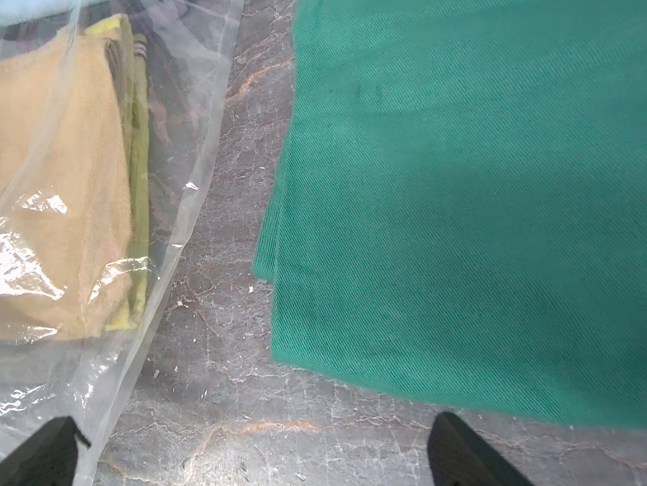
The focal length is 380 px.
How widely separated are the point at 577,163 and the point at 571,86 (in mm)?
38

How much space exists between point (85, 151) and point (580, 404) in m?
0.346

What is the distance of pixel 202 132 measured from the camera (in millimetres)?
325

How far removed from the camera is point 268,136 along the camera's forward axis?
1.010 feet

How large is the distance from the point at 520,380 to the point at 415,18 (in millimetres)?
196

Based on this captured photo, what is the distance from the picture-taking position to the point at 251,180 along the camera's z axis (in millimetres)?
303

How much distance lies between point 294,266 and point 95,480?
9.21 inches

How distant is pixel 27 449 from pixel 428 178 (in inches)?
8.02

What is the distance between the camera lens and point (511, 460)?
0.224 metres

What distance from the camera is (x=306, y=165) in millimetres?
252

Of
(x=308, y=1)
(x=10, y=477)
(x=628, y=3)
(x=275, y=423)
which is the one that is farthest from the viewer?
(x=308, y=1)

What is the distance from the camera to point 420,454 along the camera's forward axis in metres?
0.234

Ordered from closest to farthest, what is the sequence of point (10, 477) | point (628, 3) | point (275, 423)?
1. point (10, 477)
2. point (628, 3)
3. point (275, 423)

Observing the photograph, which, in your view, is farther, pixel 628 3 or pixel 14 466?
pixel 628 3

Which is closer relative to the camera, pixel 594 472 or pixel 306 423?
pixel 594 472

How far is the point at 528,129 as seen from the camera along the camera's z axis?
21.3cm

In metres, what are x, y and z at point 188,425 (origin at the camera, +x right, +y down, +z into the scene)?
(-0.102, 0.127, 0.269)

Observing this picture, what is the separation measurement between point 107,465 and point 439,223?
29.7 centimetres

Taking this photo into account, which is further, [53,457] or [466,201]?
[466,201]

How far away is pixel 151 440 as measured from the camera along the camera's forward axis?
273 mm

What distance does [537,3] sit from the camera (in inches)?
8.81

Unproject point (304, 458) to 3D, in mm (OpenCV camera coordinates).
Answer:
(-15, 129, 247)

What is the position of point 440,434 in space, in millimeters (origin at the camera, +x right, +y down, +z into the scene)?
(27, 44, 100)
